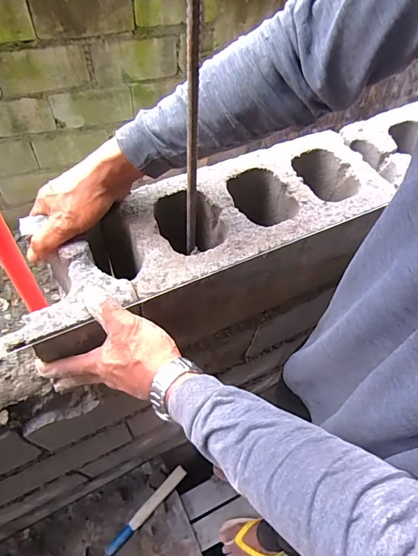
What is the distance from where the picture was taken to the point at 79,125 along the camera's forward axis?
2167 mm

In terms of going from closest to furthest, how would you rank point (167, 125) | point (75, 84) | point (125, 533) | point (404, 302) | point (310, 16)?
point (404, 302) → point (310, 16) → point (167, 125) → point (125, 533) → point (75, 84)

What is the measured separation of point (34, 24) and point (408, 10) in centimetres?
188.5

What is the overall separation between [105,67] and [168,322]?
188.4 cm

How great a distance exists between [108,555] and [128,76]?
2089 millimetres

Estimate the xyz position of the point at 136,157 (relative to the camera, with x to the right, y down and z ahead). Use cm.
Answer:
(-7.4, -12.4, 40.5)

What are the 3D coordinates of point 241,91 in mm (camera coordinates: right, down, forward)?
(31, -175, 367)

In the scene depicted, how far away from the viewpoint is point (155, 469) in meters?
1.28

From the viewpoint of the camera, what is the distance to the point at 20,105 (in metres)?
1.94

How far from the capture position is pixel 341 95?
1.156 feet

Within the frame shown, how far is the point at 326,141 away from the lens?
22.61 inches

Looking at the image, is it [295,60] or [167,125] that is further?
[167,125]

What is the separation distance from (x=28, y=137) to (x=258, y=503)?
2277mm

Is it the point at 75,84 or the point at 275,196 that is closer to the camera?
the point at 275,196

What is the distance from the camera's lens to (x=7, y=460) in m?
0.69

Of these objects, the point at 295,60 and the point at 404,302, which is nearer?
the point at 404,302

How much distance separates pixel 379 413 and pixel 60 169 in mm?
2365

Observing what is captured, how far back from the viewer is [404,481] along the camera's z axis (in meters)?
0.27

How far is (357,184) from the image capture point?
0.55 m

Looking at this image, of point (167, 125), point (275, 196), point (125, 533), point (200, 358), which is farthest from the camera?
point (125, 533)

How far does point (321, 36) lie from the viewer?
1.069 ft

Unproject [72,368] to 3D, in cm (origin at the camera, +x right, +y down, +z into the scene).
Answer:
(-14.6, 9.8, 42.1)

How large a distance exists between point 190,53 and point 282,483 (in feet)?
1.05
